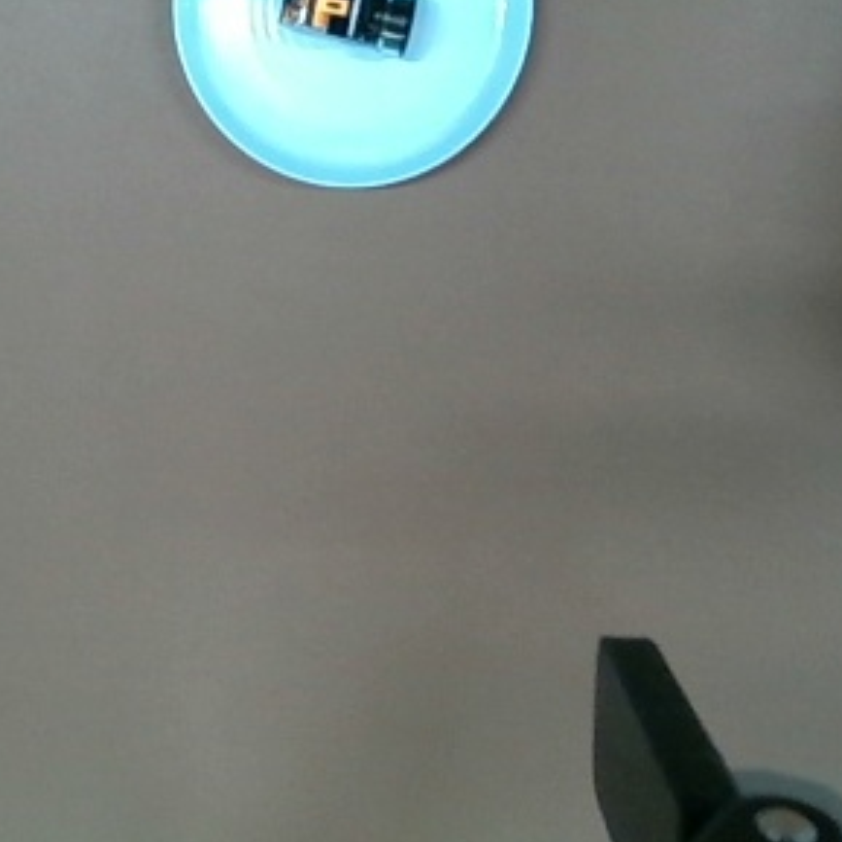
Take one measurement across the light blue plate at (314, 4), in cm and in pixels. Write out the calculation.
Real span ~ 18.6 cm
Opposite edges: (173, 4), (531, 4)
Span in the image = 531 - 173 = 358 px
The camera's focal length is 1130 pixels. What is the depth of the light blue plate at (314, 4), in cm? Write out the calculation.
Distance from the camera = focal length * real span / span in the image = 1130 * 18.6 / 358 = 58.7 cm
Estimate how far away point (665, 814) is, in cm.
11.7
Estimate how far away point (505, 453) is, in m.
0.628
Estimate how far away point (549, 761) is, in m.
0.651
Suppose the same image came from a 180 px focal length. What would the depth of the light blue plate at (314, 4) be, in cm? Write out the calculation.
Distance from the camera = focal length * real span / span in the image = 180 * 18.6 / 358 = 9.4 cm
